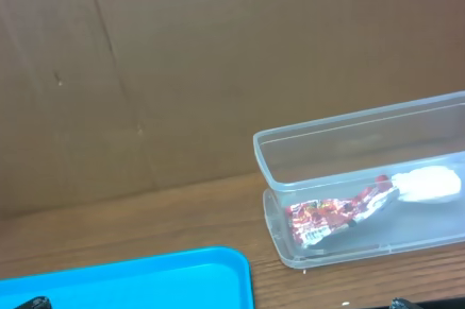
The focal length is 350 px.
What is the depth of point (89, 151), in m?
0.614
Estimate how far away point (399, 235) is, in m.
0.369
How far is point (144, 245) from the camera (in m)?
0.488
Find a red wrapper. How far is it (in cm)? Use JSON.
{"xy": [319, 218], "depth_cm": 35.0}
